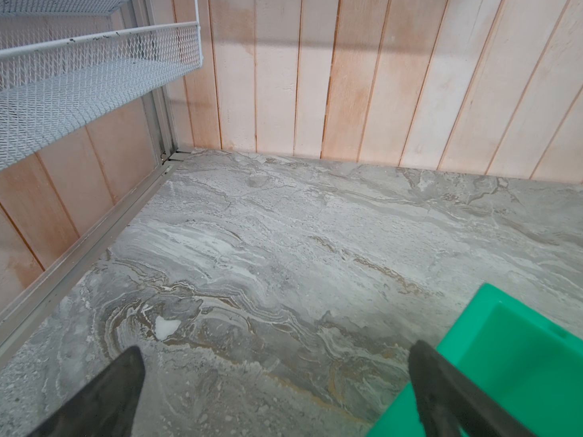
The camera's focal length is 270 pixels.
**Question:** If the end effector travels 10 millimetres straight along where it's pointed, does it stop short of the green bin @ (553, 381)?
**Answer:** yes

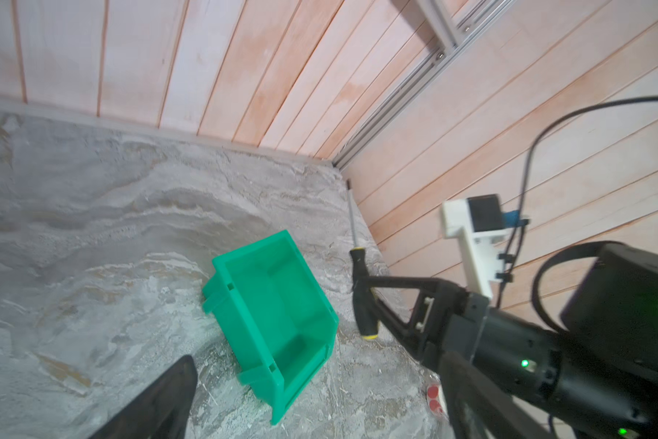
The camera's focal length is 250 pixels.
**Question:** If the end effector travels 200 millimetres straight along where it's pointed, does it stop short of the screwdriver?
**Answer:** no

